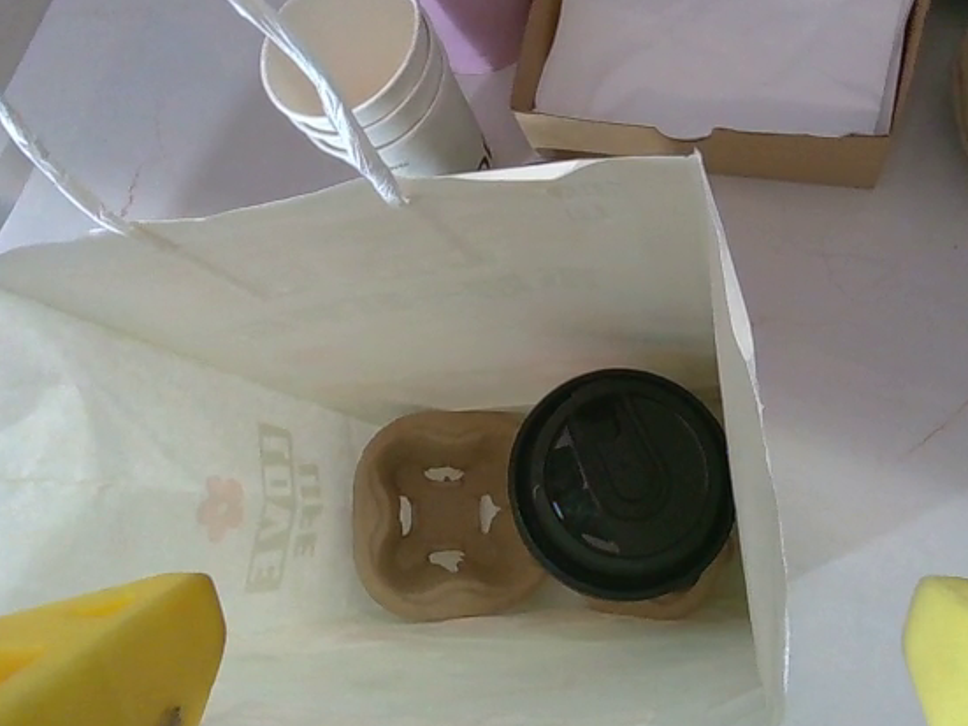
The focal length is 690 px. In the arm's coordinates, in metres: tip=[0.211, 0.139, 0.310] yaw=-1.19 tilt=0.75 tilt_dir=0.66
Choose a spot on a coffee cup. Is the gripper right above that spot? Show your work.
Coffee cup: at (619, 482)
Going straight down, the gripper lands at: (673, 563)
Offset right in the picture ≈ -0.019 m
Offset up in the picture ≈ 0.029 m
Picture right, in the arm's axes = (cos(yaw), sin(yaw)) = (cos(-1.19), sin(-1.19)) = (0.372, -0.928)
Picture up, in the arm's axes = (-sin(yaw), cos(yaw)) = (0.928, 0.372)
Move = offset right × picture right + offset up × picture up = -0.019 × (0.372, -0.928) + 0.029 × (0.928, 0.372) = (0.020, 0.028) m
Goal = tip + move = (0.211, 0.139) + (0.020, 0.028) = (0.231, 0.167) m
Distance to move = √(0.020² + 0.028²) = 0.034 m
Lined up (within 0.02 m)? 0.034 ≥ 0.02, so no
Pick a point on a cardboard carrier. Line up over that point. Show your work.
Cardboard carrier: at (434, 512)
Going straight down, the gripper lands at: (673, 563)
Offset right in the picture ≈ -0.146 m
Offset up in the picture ≈ 0.022 m
Picture right, in the arm's axes = (cos(yaw), sin(yaw)) = (cos(-1.19), sin(-1.19)) = (0.372, -0.928)
Picture up, in the arm's axes = (-sin(yaw), cos(yaw)) = (0.928, 0.372)
Move = offset right × picture right + offset up × picture up = -0.146 × (0.372, -0.928) + 0.022 × (0.928, 0.372) = (-0.034, 0.144) m
Goal = tip + move = (0.211, 0.139) + (-0.034, 0.144) = (0.177, 0.283) m
Distance to move = √((-0.034)² + 0.144²) = 0.148 m
Lined up to begin with (within 0.02 m)? 0.148 ≥ 0.02, so no
